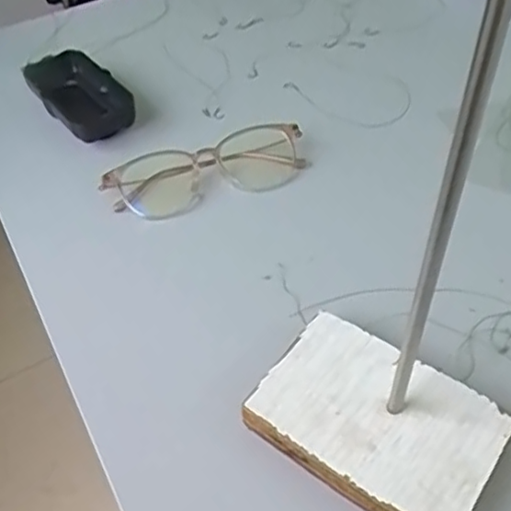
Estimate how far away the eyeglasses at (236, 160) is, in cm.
41.2
